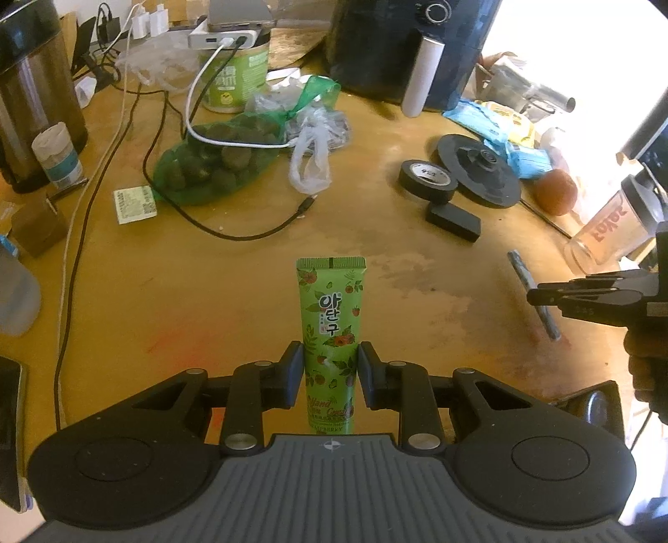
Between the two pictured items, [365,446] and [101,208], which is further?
[101,208]

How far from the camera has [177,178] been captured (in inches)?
10.31

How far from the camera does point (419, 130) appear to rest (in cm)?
44.0

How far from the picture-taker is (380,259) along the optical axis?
306 millimetres

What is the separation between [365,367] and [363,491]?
0.07 m

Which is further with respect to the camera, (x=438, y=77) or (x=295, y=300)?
(x=438, y=77)

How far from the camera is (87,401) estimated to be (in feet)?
0.60

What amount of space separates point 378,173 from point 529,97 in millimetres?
405

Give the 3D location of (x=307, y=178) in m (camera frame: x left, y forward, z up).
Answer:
(0.029, 0.325, 0.106)

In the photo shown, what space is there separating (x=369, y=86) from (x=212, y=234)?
0.35 m

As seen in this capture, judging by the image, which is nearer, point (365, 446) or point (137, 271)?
point (365, 446)

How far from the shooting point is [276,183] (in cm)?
32.4

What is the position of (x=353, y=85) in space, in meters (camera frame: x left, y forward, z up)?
(-0.032, 0.435, 0.309)

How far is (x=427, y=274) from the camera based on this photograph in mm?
310

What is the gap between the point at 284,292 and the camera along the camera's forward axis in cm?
26.8

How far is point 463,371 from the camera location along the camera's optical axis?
0.299 feet

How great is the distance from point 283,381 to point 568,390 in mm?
362

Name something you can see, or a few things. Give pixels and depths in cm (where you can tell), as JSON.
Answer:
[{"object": "green net bag", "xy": [213, 165]}, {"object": "green tin", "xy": [236, 77], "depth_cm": 32.5}, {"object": "bar", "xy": [522, 271], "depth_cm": 31.8}, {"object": "green hand cream tube", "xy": [331, 322], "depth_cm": 11.9}, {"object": "wooden table", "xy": [234, 284], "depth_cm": 26.1}]
